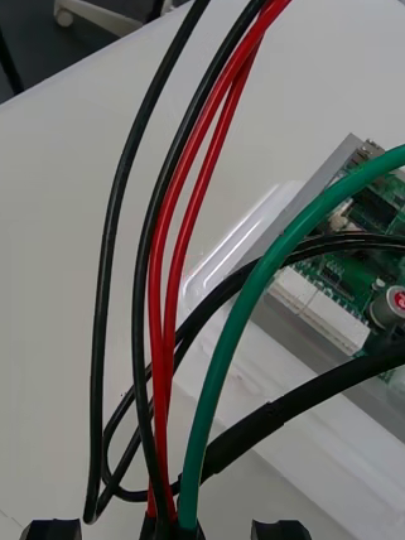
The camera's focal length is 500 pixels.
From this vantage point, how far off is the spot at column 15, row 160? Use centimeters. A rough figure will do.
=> The depth is 42cm.
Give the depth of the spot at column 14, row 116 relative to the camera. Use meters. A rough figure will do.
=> It's roughly 0.45m from the lens.
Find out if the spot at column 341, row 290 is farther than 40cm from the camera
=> nope
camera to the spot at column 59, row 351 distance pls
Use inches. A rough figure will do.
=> 13in from the camera.
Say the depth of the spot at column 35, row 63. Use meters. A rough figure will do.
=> The depth is 1.62m.
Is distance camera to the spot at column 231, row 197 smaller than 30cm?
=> nope
